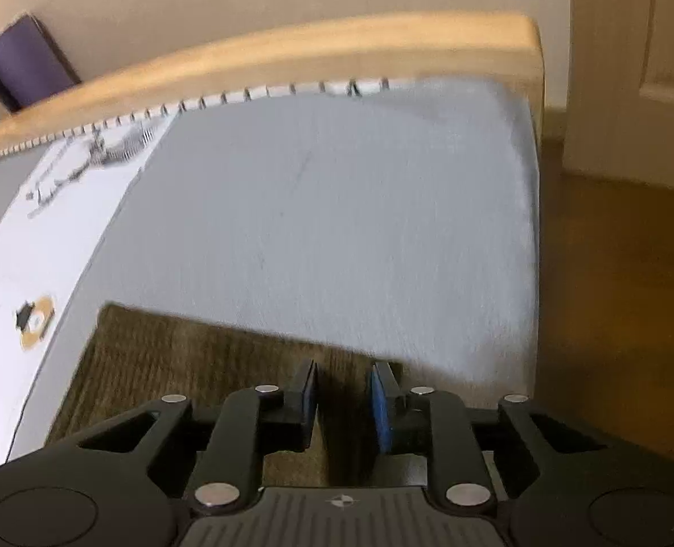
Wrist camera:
So how far away from us is the point at (393, 368) in this picture? [m] Use a full sentence.
The camera sees the point at (393, 368) at a depth of 0.228m.

How far away does the point at (168, 216) sit from the point where this was shot? [m] Use a full sentence.
The camera sees the point at (168, 216) at a depth of 0.364m.

Tell me which of the point at (295, 123) and the point at (390, 238) is more distant from the lens. Use a full sentence.
Of the point at (295, 123) and the point at (390, 238), the more distant from the viewpoint is the point at (295, 123).

How far would I have to move to get from the point at (168, 216) to the point at (393, 368) in a straight line? [m] Use a full sentence.
The straight-line distance between the point at (168, 216) and the point at (393, 368) is 0.251m.

Based on this photo, what's the distance between the point at (597, 93) and the point at (172, 348)? [m] Use a full sentence.
The point at (597, 93) and the point at (172, 348) sit about 0.781m from each other.

How far does the point at (172, 348) lie from the point of view of this shot? [m] Use a full sentence.
In camera coordinates, the point at (172, 348) has a depth of 0.255m.

Estimate how far from the lens the point at (444, 186) is. [m] Use a full sentence.
In this image, the depth of the point at (444, 186) is roughly 0.289m.

What depth would a depth sensor at the camera report for the point at (597, 93)? [m] Use a full sentence.
The range from the camera to the point at (597, 93) is 0.622m.

